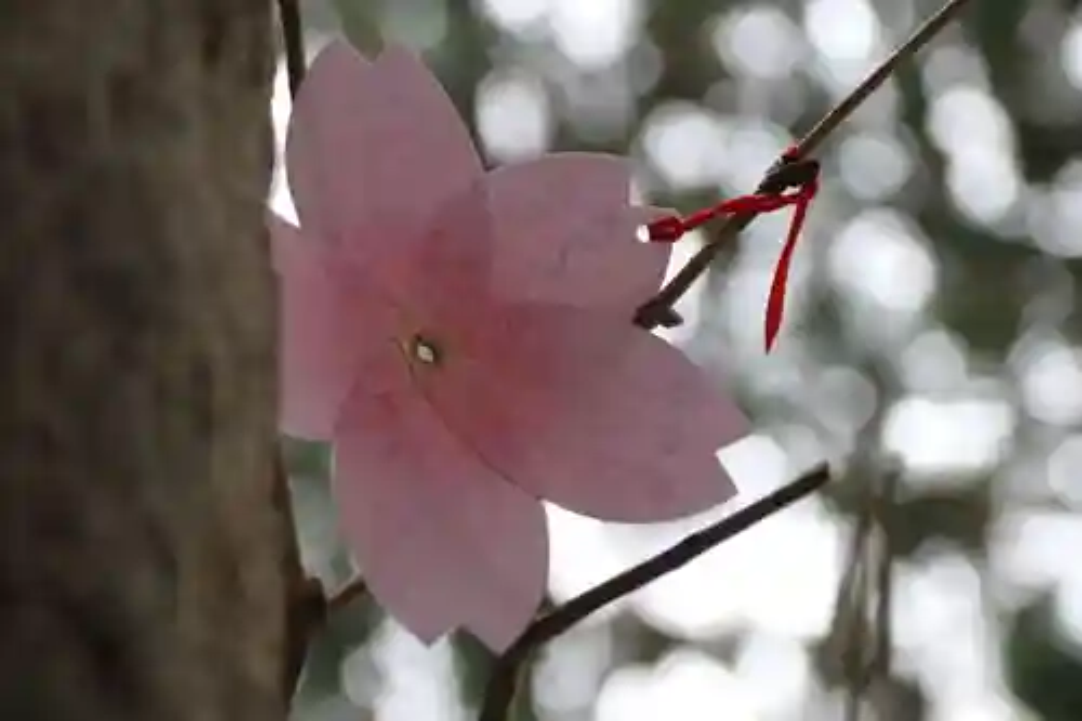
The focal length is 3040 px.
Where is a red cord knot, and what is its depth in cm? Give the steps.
Location: (767, 200)
Opposite edges: (767, 351), (801, 159)
Size in pixels = √((801 − 767)² + (351 − 159)²) = 195 px
Actual size ≈ 3.6 cm
Depth = focal length × actual size ÷ size in pixels = 3040 × 3.6 ÷ 195 = 56.1 cm
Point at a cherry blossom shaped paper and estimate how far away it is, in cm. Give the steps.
Location: (474, 349)
Opposite edges: (340, 42), (539, 600)
Size in pixels = √((539 − 340)² + (600 − 42)²) = 592 px
Actual size ≈ 10.1 cm
Depth = focal length × actual size ÷ size in pixels = 3040 × 10.1 ÷ 592 = 51.9 cm
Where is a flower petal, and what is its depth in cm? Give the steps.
Location: (589, 414)
Opposite edges: (446, 362), (732, 483)
Size in pixels = √((732 − 446)² + (483 − 362)²) = 311 px
Actual size ≈ 5.3 cm
Depth = focal length × actual size ÷ size in pixels = 3040 × 5.3 ÷ 311 = 51.8 cm
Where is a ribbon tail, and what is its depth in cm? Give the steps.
Location: (782, 276)
Opposite edges: (767, 351), (801, 200)
Size in pixels = √((801 − 767)² + (351 − 200)²) = 155 px
Actual size ≈ 2.9 cm
Depth = focal length × actual size ÷ size in pixels = 3040 × 2.9 ÷ 155 = 56.9 cm
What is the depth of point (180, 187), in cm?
39.2
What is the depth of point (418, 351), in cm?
51.6
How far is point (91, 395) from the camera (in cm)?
37.8
